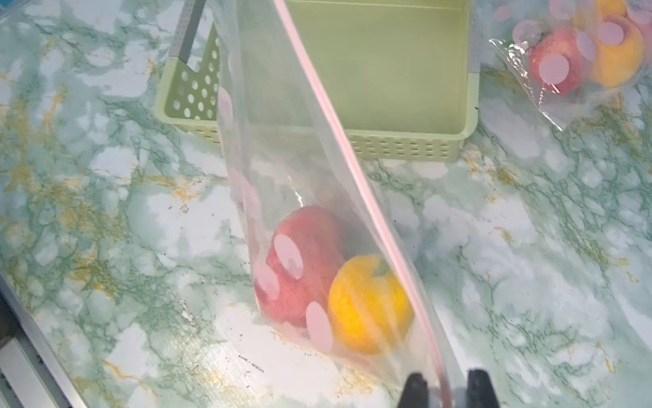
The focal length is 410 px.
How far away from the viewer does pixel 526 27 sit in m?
0.359

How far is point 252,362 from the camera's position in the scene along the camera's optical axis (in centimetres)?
42.0

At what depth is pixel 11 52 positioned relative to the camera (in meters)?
0.577

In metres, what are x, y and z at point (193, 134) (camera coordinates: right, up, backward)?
(-0.136, 0.074, -0.494)

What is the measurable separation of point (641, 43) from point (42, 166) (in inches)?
25.11

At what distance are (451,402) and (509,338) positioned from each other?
0.326 metres

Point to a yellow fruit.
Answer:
(367, 306)

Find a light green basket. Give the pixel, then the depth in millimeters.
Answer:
(391,148), 392 millimeters

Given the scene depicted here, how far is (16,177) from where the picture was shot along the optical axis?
52.6 cm

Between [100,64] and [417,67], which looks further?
[100,64]

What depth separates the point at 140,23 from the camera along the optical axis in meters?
0.556

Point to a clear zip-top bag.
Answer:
[278,134]

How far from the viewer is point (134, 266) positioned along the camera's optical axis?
47.0cm

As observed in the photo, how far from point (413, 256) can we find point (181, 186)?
25.5 cm

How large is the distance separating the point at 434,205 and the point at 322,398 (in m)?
0.198

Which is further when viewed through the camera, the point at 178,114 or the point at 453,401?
the point at 178,114

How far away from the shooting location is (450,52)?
0.455 meters

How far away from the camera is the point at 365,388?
39.1cm

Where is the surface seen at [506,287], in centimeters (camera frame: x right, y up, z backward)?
(17.8, -7.8, -38.0)

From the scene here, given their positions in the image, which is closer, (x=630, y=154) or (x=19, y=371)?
(x=630, y=154)
